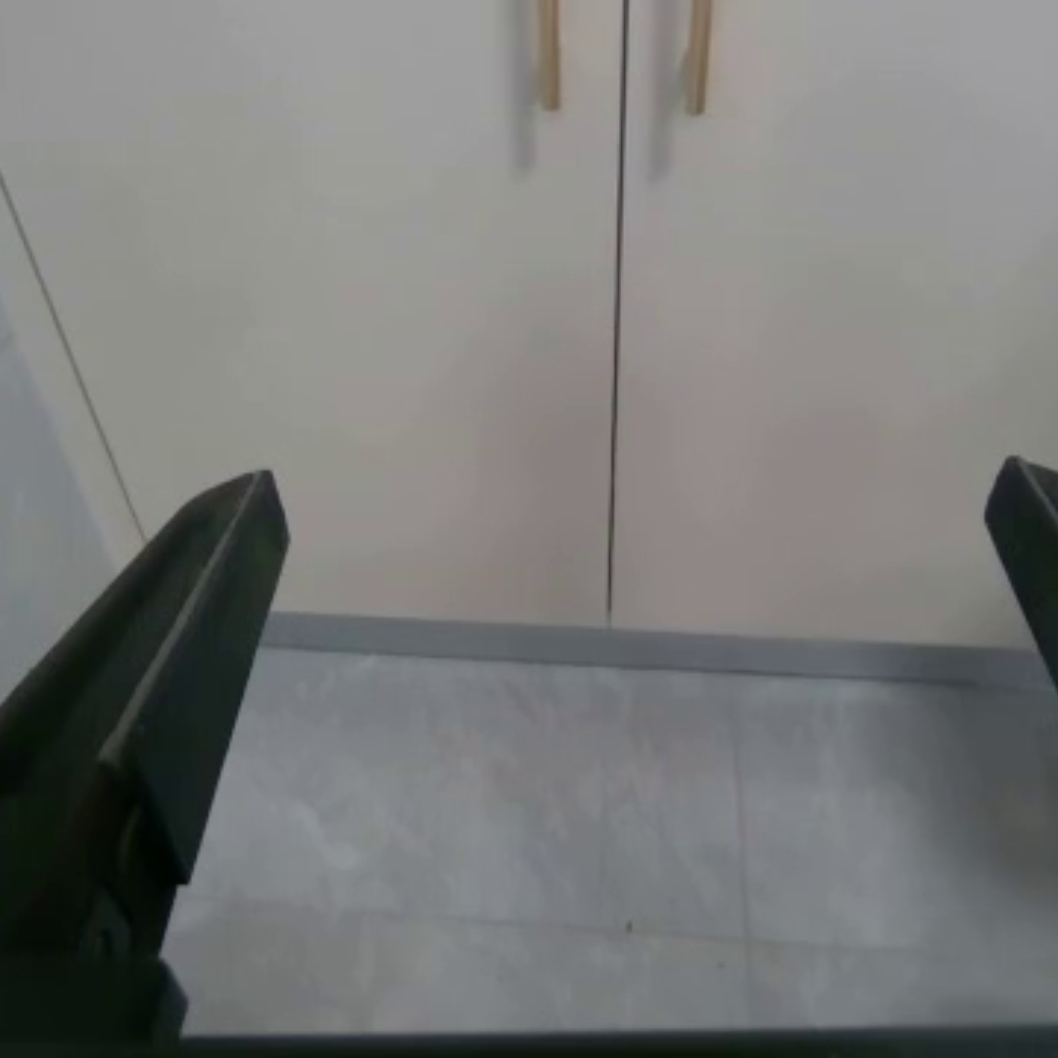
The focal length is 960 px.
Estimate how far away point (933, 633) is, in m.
0.86
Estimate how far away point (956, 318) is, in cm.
65.0
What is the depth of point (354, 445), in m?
0.76
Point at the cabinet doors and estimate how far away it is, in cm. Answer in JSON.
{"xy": [603, 295], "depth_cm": 65.9}
